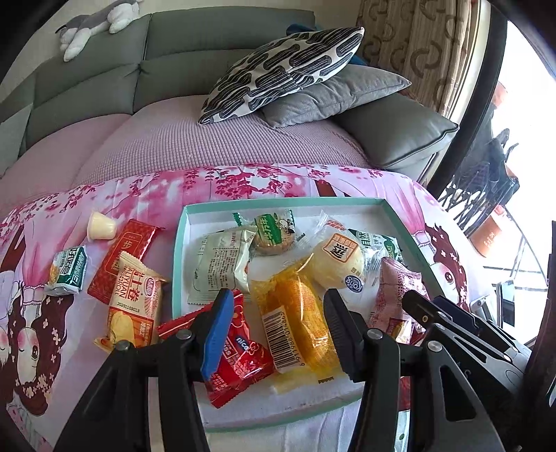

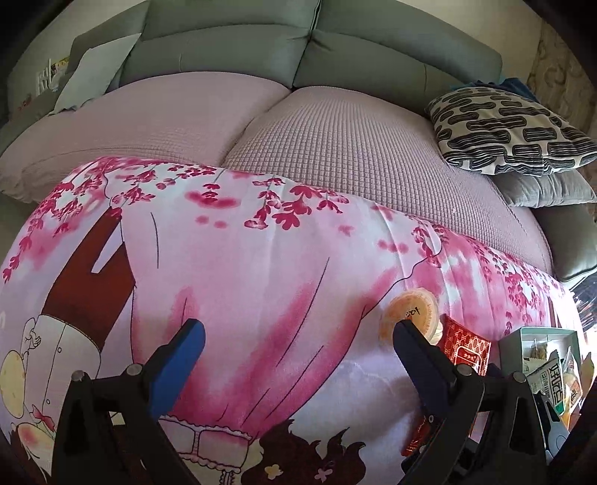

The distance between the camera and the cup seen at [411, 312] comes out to 135mm.
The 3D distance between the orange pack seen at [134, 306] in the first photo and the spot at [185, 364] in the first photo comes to 126mm.
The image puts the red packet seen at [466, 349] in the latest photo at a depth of 136mm.
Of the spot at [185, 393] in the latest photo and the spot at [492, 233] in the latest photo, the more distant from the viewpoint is the spot at [492, 233] in the latest photo.
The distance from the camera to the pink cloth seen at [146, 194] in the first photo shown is 275mm.
